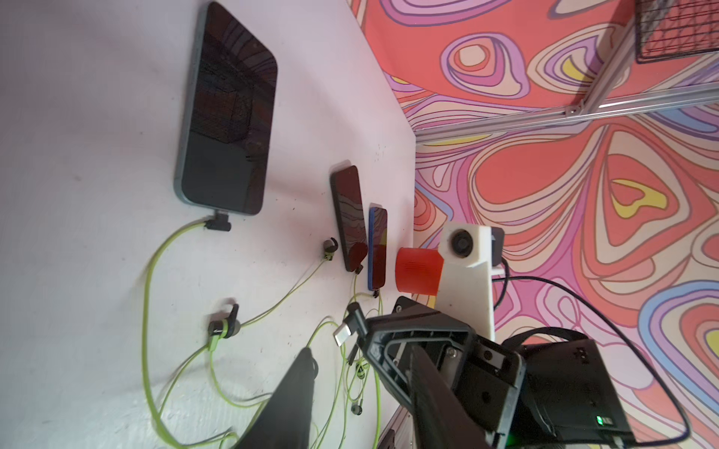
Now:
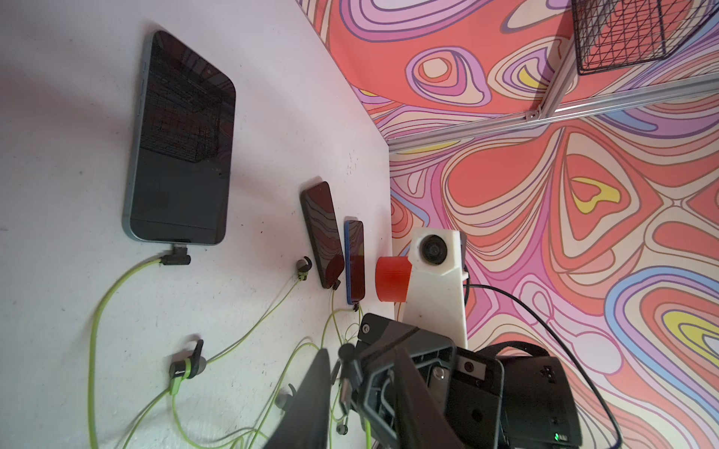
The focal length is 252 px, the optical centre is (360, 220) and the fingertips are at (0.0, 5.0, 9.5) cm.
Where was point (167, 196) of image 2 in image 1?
[212, 164]
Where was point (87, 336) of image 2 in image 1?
[142, 286]
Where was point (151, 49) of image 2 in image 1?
[205, 19]
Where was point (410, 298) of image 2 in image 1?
[442, 287]
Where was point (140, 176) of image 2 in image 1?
[190, 142]
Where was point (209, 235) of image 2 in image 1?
[248, 205]
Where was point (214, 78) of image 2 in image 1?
[250, 59]
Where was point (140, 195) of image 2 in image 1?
[190, 160]
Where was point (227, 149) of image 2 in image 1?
[256, 131]
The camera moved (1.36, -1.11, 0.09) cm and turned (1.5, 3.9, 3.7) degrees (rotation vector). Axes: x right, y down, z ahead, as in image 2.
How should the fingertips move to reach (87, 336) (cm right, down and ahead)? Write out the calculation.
Same point in image 1: (142, 286)
Lens distortion: small
With the camera's turn undone = (142, 286) rotated by (-1.5, -3.9, -3.7) degrees = (113, 313)
Disparity in x = 113 − 87 = 26 px
Pixels from centre = 113 − 360 = -247 px
Depth = (focal length × move right − pixels from centre × move ahead) ÷ disparity = (252 × 1.36 − (-247) × 0.09) ÷ 26 = (342.72 − (-22.23)) ÷ 26 = 364.95 ÷ 26 = 14.0 cm
Right of the camera ≈ -15.2 cm
Down from the camera ≈ 6.1 cm
From the fingertips = (right, down, depth) − fingertips = (-15.2, 6.1, 14.0) − (0.0, 5.0, 9.5) = (-15.2, 1.1, 4.5) cm
Would closing now pinch that exact spot? no
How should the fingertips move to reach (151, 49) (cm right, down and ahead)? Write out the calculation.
Same point in image 1: (205, 19)
Lens distortion: small
With the camera's turn undone = (205, 19) rotated by (-1.5, -3.9, -3.7) degrees = (171, 32)
Disparity in x = 171 − 151 = 20 px
Pixels from centre = 171 − 360 = -189 px
Depth = (focal length × move right − pixels from centre × move ahead) ÷ disparity = (252 × 1.36 − (-189) × 0.09) ÷ 20 = (342.72 − (-17.01)) ÷ 20 = 359.73 ÷ 20 = 18.0 cm
Right of the camera ≈ -15.0 cm
Down from the camera ≈ -11.5 cm
From the fingertips = (right, down, depth) − fingertips = (-15.0, -11.5, 18.0) − (0.0, 5.0, 9.5) = (-15.0, -16.5, 8.5) cm
Would closing now pinch that exact spot? no
